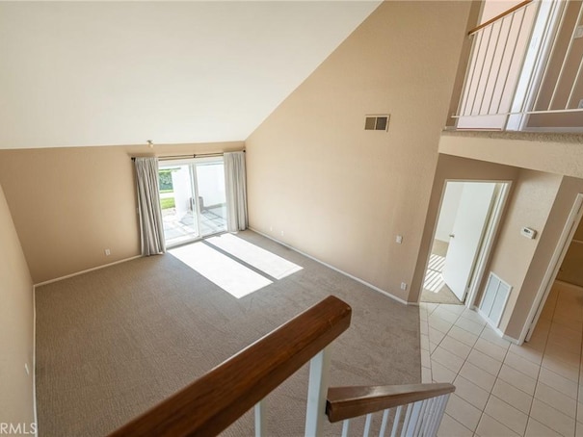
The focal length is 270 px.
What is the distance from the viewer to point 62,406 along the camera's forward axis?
8.59ft

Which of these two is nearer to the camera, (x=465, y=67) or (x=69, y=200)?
(x=465, y=67)

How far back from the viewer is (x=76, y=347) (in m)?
3.29

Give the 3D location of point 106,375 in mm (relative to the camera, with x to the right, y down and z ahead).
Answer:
(-2080, 1769, 2957)

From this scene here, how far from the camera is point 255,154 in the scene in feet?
20.7

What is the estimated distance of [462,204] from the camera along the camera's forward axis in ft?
15.1

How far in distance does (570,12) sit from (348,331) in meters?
4.59

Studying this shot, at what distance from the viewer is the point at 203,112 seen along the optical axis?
4539mm

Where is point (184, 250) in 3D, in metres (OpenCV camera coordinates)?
(-2.37, 0.72, 5.87)

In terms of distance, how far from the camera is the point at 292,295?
443cm

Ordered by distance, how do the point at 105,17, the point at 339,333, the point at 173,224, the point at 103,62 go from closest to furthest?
the point at 339,333, the point at 105,17, the point at 103,62, the point at 173,224

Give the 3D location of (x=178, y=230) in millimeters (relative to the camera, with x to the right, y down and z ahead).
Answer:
(-2773, 298, 6508)

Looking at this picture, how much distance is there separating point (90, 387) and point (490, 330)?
200 inches

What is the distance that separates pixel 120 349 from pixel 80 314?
113 centimetres

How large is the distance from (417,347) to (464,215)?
2323 millimetres

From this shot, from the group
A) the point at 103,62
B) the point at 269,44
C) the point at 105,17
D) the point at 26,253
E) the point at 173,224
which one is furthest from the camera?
the point at 173,224

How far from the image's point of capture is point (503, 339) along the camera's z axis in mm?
3692

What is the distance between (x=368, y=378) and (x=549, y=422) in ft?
5.67

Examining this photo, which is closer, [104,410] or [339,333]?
[339,333]

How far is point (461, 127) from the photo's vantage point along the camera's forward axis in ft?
11.3

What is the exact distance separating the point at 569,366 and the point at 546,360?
0.72 feet

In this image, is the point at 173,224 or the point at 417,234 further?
the point at 173,224

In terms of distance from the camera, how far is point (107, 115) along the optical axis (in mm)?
3782
